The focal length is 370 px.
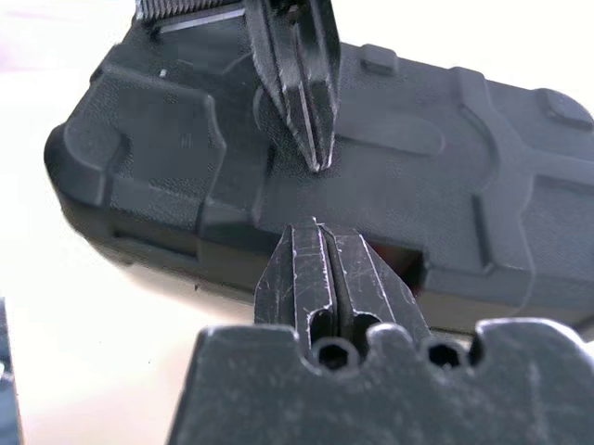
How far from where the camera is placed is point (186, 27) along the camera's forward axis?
6.28 inches

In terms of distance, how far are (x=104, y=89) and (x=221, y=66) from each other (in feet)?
0.153

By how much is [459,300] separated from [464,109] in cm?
9.5

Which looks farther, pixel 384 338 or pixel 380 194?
pixel 380 194

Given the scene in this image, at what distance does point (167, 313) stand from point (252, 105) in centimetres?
10.0

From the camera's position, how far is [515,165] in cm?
15.9

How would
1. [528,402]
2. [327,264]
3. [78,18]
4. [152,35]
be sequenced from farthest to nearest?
[78,18] > [152,35] > [327,264] > [528,402]

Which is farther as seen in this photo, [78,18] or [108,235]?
[78,18]

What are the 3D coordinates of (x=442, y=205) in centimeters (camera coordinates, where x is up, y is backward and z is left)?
(0.6, -13.9, -5.7)

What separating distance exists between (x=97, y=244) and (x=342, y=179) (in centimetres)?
9.8

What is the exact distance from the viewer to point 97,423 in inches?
5.58

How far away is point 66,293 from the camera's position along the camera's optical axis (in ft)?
0.537

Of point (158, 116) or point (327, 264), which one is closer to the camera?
point (327, 264)

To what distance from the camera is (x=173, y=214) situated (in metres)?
0.123

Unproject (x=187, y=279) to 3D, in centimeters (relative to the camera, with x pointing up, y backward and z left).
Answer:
(-2.4, -14.9, 4.2)

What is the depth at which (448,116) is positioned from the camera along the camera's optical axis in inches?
6.66

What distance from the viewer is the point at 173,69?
0.149m

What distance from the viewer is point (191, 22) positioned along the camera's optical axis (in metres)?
0.159

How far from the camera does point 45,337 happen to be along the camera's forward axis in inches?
6.02

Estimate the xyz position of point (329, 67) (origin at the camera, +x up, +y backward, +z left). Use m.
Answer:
(0.053, -0.126, -0.013)

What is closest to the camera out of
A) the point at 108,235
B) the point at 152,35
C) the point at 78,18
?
the point at 108,235

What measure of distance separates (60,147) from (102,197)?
0.025 meters

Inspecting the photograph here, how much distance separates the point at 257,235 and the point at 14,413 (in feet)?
0.384
